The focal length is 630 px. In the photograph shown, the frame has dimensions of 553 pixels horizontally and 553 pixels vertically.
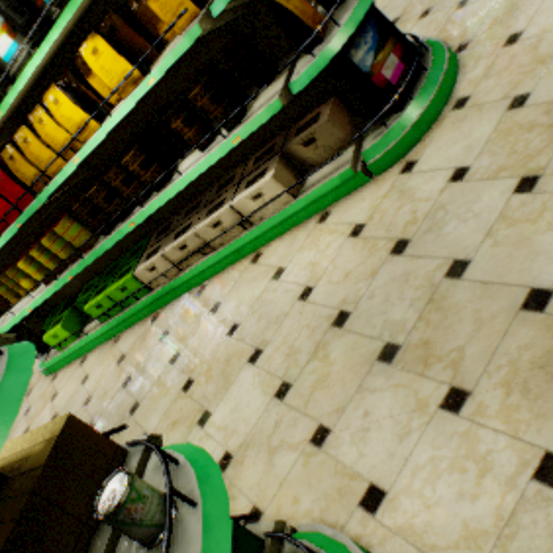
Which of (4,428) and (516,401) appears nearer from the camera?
(4,428)

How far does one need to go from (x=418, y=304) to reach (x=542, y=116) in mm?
1017

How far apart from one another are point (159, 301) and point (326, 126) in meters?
2.07

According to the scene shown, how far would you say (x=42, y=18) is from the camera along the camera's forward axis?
3355mm

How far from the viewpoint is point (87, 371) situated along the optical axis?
5.57m

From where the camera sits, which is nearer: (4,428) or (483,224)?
(4,428)

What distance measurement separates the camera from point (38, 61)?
11.5 ft

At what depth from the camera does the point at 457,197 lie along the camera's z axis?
3.02 meters

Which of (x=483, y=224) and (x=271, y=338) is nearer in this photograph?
(x=483, y=224)

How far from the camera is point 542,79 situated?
122 inches

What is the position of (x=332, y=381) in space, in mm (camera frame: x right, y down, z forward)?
(220, 448, 2860)

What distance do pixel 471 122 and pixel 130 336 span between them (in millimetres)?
3230

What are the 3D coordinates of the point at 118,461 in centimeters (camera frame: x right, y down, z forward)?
(-53, 61, 207)

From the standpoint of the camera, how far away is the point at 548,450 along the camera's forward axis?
1950 millimetres

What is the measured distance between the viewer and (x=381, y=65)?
11.8ft

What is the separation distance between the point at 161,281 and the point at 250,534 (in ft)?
9.57

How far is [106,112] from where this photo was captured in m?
3.77

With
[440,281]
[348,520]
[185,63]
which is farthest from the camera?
[185,63]

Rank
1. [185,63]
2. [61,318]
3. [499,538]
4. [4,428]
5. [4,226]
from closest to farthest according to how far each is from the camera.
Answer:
1. [4,428]
2. [499,538]
3. [185,63]
4. [4,226]
5. [61,318]

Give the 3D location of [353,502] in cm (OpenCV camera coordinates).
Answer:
(25, 79, 234)

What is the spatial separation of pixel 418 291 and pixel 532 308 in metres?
0.57

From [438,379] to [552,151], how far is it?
1.08 meters

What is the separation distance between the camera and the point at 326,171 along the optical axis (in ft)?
12.8
